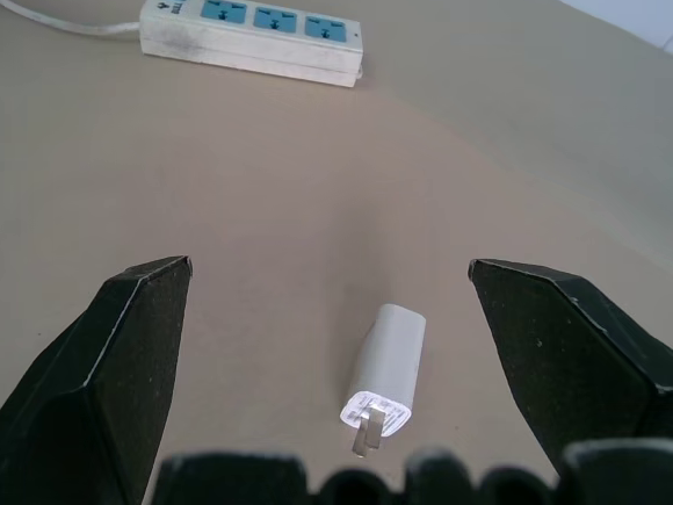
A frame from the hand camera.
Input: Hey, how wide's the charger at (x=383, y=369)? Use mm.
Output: 29 millimeters
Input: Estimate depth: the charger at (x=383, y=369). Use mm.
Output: 207 millimeters
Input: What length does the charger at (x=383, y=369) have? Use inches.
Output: 2.8 inches
